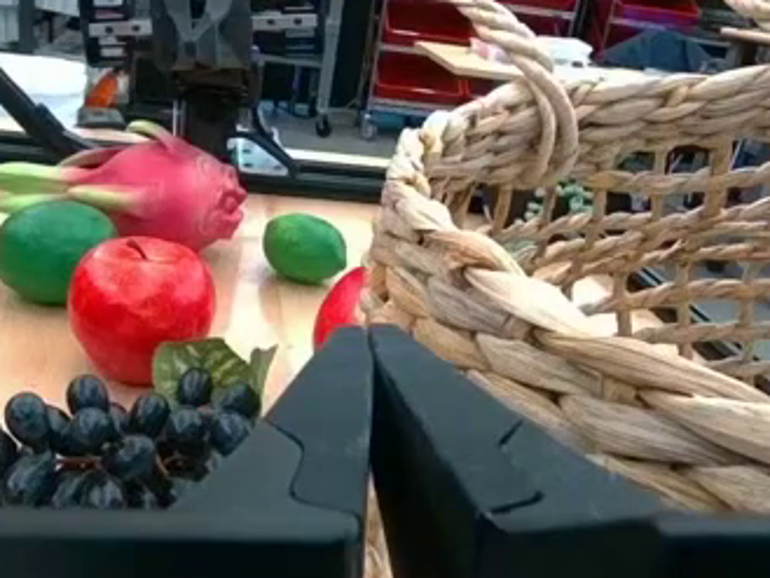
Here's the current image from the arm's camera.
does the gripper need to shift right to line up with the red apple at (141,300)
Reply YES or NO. NO
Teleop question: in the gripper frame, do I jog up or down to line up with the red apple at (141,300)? down
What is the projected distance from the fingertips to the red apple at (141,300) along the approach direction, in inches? 10.0 inches
